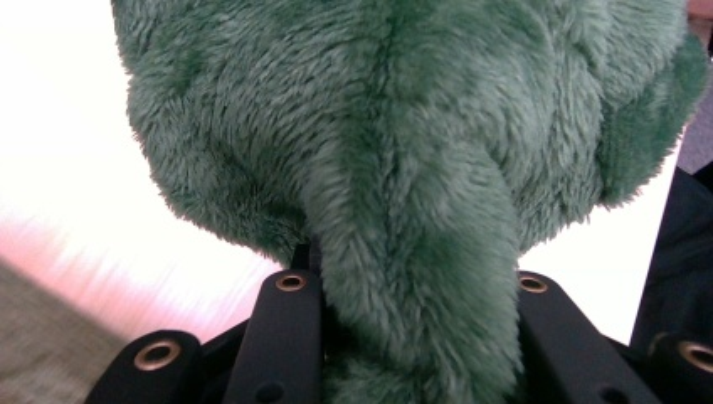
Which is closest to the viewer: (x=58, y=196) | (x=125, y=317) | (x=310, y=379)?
(x=310, y=379)

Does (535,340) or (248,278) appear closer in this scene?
(535,340)

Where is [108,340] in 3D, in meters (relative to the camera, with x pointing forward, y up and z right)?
(0.253, -0.097, -0.173)

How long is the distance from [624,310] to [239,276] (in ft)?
0.937

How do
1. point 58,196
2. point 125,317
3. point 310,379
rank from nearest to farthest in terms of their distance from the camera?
point 310,379, point 125,317, point 58,196

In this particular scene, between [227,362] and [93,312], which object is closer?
[227,362]

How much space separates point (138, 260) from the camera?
10.64 inches

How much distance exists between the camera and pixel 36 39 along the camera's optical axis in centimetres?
32.1

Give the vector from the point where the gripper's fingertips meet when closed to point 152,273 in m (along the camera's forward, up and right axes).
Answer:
(0.154, -0.045, -0.160)

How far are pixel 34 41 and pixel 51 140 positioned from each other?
0.334 ft

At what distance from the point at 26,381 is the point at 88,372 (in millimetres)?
40

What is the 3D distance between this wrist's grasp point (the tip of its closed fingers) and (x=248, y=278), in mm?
185

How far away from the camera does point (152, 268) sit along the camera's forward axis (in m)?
0.269

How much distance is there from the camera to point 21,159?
0.953 ft

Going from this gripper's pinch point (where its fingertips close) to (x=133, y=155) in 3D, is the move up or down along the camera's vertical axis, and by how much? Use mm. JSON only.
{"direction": "up", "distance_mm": 45}

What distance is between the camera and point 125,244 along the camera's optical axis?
0.273 meters

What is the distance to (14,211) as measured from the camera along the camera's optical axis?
0.279 m

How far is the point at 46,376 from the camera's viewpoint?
0.796ft

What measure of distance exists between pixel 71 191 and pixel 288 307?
301 mm

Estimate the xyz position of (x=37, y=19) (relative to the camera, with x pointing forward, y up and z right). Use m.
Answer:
(0.327, 0.165, -0.287)

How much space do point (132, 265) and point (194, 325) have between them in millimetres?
66

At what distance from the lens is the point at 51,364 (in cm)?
24.5

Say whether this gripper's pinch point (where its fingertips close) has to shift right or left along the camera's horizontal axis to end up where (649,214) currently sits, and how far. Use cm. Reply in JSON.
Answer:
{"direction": "right", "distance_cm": 22.4}

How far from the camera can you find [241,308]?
0.860 ft

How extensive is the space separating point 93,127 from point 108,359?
184 mm

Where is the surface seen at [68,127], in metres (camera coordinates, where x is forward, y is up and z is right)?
(0.299, 0.062, -0.238)

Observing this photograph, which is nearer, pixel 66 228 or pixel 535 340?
pixel 535 340
